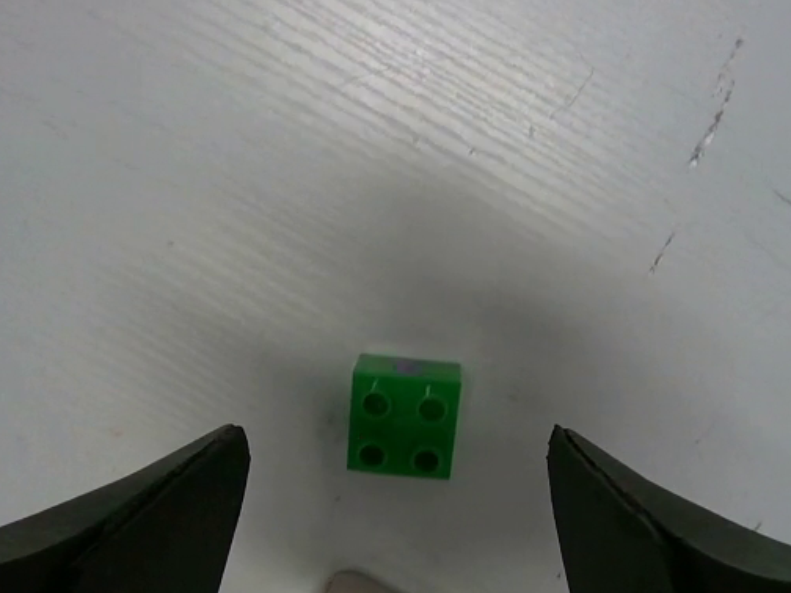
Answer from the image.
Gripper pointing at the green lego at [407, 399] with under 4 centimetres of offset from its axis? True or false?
true
